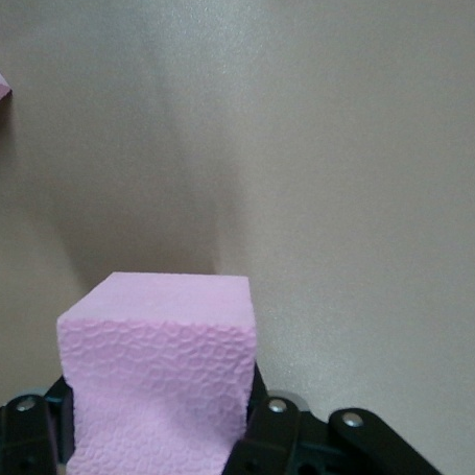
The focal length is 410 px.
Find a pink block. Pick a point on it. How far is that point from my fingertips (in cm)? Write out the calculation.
Where the fingertips would meet: pixel (167, 381), depth ≈ 16.4 cm
Pink block: pixel (159, 347), depth ≈ 11.5 cm
Forward = object depth - fingertip depth = 11.5 - 16.4 = -4.9 cm
Right of the fingertips ≈ 0.1 cm
Down from the fingertips ≈ -2.9 cm
Distance = √(forward² + right² + down²) = √((-4.9)² + 0.1² + (-2.9)²) = 5.7 cm
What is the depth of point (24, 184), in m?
0.210
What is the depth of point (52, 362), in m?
0.220
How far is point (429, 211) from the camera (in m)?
0.204
